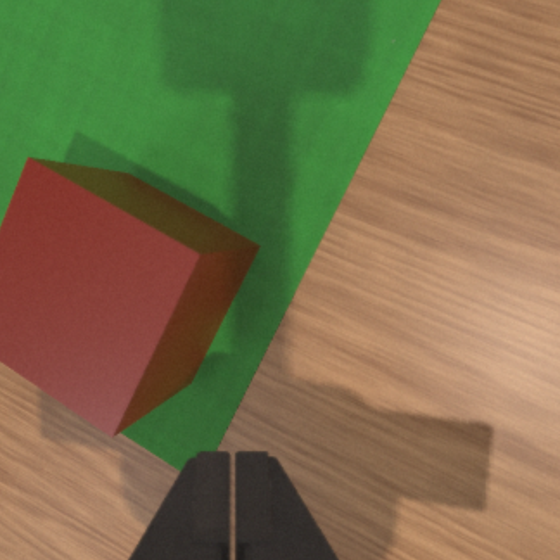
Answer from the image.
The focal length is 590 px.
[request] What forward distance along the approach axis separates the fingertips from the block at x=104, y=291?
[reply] The block at x=104, y=291: 0.027 meters.
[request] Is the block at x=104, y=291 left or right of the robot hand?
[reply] Left, judging by the image.
